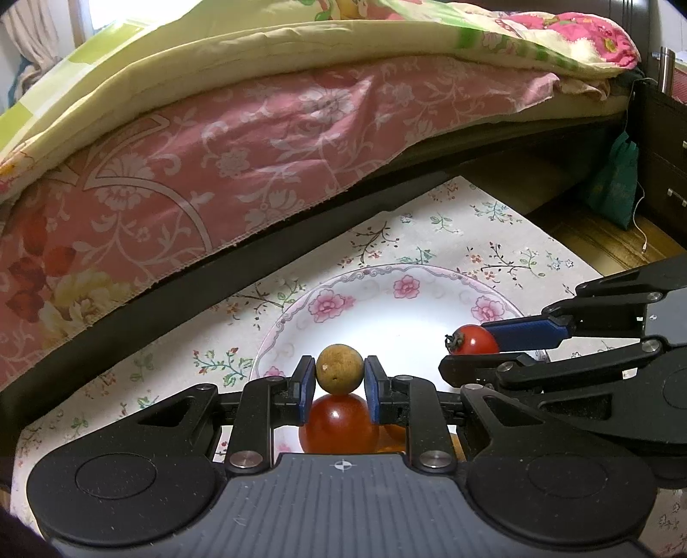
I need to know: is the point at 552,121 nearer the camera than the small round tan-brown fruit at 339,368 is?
no
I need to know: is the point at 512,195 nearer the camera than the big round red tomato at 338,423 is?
no
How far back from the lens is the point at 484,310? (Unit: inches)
approx. 8.0 inches
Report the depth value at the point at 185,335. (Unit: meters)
approx. 0.235 meters
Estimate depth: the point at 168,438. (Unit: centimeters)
approx. 6.1 centimeters
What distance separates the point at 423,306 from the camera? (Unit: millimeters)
approx. 223 millimeters
